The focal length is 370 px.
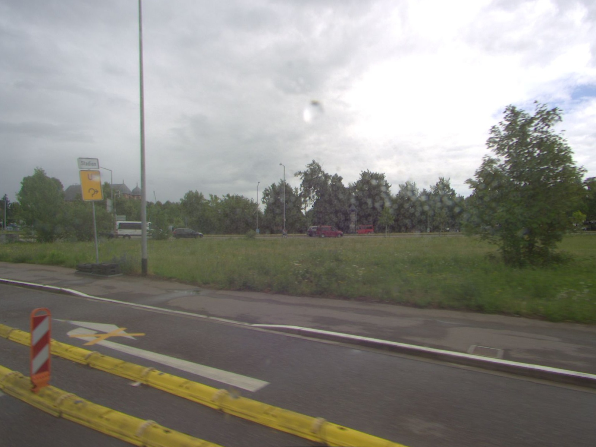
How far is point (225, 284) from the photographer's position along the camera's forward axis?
31.2 ft

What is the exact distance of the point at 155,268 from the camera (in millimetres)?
11985

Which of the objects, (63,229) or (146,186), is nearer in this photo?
(146,186)

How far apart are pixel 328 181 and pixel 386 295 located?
1739 inches

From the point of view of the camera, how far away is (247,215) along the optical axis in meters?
79.2

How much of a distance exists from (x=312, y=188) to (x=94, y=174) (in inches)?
1613

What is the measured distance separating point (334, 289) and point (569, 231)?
829cm

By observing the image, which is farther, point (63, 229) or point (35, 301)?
point (63, 229)

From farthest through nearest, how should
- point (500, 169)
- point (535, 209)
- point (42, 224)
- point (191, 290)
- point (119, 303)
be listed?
point (42, 224)
point (500, 169)
point (535, 209)
point (191, 290)
point (119, 303)

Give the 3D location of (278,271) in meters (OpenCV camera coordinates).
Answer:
(-0.47, 1.17, 9.29)

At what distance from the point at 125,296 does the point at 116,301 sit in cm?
59

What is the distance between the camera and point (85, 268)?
12.0m

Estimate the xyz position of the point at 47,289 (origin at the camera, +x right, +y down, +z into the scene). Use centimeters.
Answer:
(-630, 161, 966)

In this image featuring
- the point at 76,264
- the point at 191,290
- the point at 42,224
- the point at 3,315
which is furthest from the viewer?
the point at 42,224

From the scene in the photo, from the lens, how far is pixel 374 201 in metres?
77.8

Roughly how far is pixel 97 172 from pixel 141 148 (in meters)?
1.95

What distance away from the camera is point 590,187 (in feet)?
38.4

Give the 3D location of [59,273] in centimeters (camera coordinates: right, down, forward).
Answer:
(-746, 150, 1198)

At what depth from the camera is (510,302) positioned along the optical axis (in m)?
6.15

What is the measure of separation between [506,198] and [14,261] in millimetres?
19331

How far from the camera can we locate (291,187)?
7586 cm

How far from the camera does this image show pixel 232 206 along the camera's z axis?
72760 mm

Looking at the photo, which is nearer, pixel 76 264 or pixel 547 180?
pixel 547 180
